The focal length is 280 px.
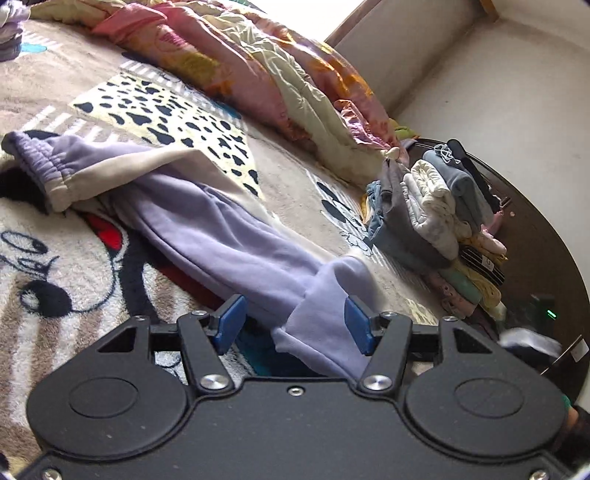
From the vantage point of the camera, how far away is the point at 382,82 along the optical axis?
1.669m

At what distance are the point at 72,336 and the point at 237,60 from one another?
2.316ft

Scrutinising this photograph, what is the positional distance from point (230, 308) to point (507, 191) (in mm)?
1443

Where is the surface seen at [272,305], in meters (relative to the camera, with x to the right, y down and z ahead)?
(-0.014, 0.043, 0.173)

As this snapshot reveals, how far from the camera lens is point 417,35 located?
56.38 inches

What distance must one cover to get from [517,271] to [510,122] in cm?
89.8

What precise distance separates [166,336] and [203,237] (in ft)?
0.364

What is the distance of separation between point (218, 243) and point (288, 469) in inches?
6.64

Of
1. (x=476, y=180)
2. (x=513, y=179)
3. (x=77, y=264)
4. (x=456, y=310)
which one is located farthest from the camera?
(x=513, y=179)

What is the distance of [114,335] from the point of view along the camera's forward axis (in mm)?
75

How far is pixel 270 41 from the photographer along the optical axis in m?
0.707

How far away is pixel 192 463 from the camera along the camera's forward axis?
0.035 metres

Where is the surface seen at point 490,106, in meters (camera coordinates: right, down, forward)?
(1.214, -0.819, 1.228)

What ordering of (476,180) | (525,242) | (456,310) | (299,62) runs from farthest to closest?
(525,242)
(299,62)
(456,310)
(476,180)

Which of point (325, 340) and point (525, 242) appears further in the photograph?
point (525, 242)

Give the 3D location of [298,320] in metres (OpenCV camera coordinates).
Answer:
(0.002, 0.051, 0.166)

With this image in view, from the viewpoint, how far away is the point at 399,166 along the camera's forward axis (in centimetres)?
67.9

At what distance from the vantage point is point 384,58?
60.52 inches

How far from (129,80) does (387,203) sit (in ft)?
1.948

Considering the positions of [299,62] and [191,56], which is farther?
[299,62]

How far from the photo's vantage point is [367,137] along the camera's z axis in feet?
2.607

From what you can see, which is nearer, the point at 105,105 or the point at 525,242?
the point at 105,105

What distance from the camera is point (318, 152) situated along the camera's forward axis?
0.777 m
